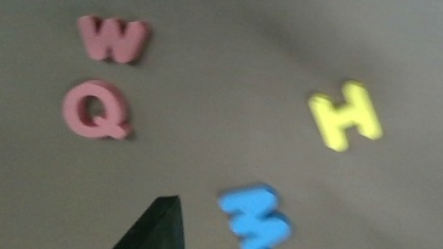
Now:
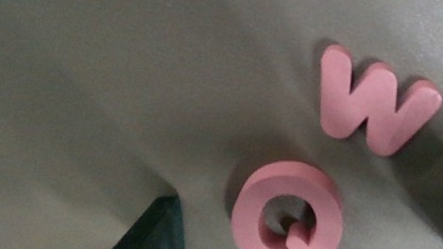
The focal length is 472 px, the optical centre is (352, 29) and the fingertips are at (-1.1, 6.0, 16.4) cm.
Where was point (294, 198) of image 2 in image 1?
[90, 96]
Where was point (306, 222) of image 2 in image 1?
[101, 108]
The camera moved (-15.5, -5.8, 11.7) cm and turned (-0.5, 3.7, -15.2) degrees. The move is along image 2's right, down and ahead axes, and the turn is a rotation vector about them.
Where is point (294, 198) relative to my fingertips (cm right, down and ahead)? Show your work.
In image 1: (90, 96)
Lens distortion: small
Without the rotation = (90, 96) rotated by (0.5, -3.7, 15.2) degrees = (41, 17)
Shift in x = 41 - 294 = -253 px
Pixels from centre = 41 - 352 = -311 px
Depth = (focal length * move right - pixels from centre * move ahead) / shift = (472 * (-15.5) - (-311) * 11.7) / (-253) = (-7316 - (-3638.7)) / (-253) = -3677.3 / (-253) = 14.5 cm
Right of the camera = (x - centre x) * depth / focal length = (294 - 352) * 14.5 / 472 = -1.8 cm
Down from the camera = (y - centre y) * depth / focal length = (198 - 29) * 14.5 / 472 = 5.2 cm
Offset = (right, down, depth) - fingertips = (-1.8, 5.2, 14.5) - (-1.1, 6.0, 16.4) = (-0.7, -0.8, -1.9) cm
Is that point where the fingertips would close? yes
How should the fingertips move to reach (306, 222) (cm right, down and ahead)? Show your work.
In image 1: (101, 108)
Lens distortion: small
Without the rotation = (101, 108) rotated by (0.5, -3.7, 15.2) degrees = (49, 32)
Shift in x = 49 - 306 = -257 px
Pixels from centre = 49 - 352 = -303 px
Depth = (focal length * move right - pixels from centre * move ahead) / shift = (472 * (-15.5) - (-303) * 11.7) / (-257) = (-7316 - (-3545.1)) / (-257) = -3770.9 / (-257) = 14.7 cm
Right of the camera = (x - centre x) * depth / focal length = (306 - 352) * 14.7 / 472 = -1.4 cm
Down from the camera = (y - centre y) * depth / focal length = (222 - 29) * 14.7 / 472 = 6.0 cm
Offset = (right, down, depth) - fingertips = (-1.4, 6.0, 14.7) - (-1.1, 6.0, 16.4) = (-0.3, 0.0, -1.7) cm
Is that point where the fingertips would close? yes
